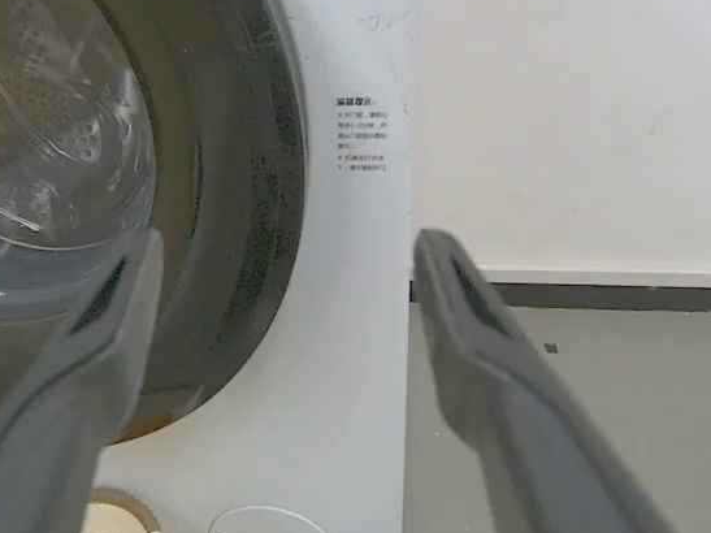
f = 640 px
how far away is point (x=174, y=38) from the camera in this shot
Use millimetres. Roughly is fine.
Estimated at 322 millimeters.
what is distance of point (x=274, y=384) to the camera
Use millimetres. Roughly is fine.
It's roughly 484 millimeters from the lens.
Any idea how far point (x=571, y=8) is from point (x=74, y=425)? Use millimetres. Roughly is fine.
It comes to 873 millimeters.
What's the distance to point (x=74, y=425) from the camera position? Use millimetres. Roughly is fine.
It's roughly 75 millimeters from the lens.
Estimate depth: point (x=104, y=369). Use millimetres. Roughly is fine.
The depth is 82 millimeters.
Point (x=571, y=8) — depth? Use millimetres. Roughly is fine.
The depth is 816 millimeters.
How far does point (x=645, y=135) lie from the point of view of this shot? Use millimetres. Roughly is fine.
Roughly 899 millimeters from the viewpoint.
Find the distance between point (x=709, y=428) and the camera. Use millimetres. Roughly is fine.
842 millimeters or so.
